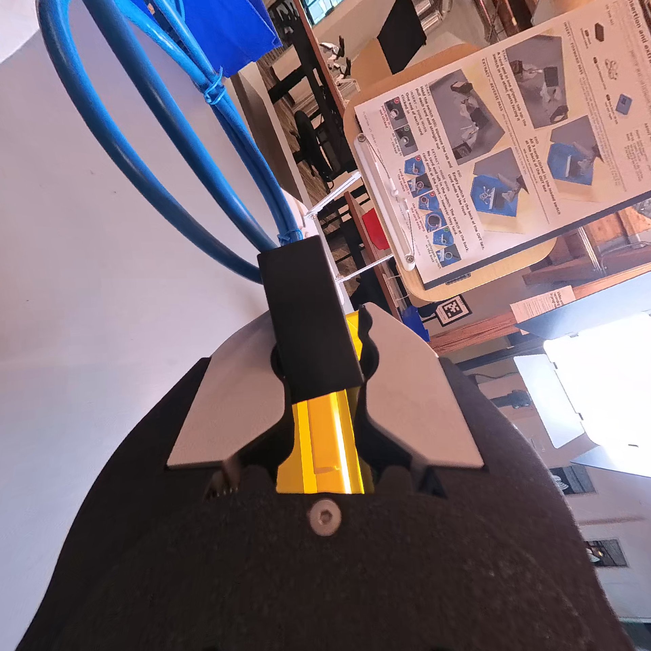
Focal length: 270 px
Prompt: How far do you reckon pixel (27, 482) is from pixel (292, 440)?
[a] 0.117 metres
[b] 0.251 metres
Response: [a]

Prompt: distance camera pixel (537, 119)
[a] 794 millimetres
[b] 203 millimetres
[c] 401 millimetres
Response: [c]

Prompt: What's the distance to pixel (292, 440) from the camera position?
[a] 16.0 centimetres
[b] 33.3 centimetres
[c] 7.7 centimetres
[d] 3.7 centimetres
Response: [c]

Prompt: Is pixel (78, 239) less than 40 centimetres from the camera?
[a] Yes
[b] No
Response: [a]

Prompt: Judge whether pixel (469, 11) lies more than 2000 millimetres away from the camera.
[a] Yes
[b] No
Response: [a]

